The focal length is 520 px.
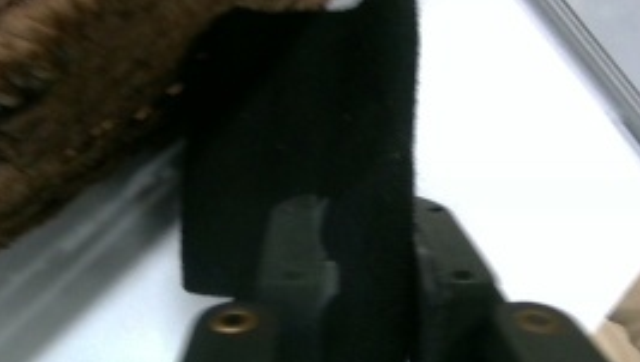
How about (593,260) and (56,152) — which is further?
(593,260)

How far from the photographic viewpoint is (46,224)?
0.17 metres

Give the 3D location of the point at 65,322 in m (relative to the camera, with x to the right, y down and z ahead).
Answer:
(-0.085, 0.047, 0.169)

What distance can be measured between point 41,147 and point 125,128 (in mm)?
43

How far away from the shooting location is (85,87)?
0.10 meters

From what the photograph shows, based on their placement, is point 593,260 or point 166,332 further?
point 593,260

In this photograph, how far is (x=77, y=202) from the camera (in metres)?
0.18

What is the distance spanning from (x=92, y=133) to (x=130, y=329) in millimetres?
76

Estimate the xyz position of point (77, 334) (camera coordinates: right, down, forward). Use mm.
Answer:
(-81, 52, 169)

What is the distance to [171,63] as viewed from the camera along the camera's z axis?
0.14 metres

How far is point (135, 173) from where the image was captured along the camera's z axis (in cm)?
18.3

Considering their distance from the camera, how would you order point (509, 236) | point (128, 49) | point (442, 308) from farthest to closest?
point (509, 236) → point (128, 49) → point (442, 308)

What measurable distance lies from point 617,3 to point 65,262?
0.27 metres

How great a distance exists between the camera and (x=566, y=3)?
0.25m

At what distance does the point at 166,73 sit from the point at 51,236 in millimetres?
77

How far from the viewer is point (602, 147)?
242 millimetres

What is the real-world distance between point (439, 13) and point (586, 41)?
7.5 cm

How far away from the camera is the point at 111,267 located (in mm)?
176

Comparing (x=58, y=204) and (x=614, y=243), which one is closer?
(x=58, y=204)

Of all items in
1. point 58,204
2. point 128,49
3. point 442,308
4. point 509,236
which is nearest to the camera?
point 442,308

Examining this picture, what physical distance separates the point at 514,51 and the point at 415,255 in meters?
0.18

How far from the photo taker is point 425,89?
222mm

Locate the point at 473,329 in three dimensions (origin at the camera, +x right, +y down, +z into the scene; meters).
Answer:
(0.022, 0.022, 0.075)
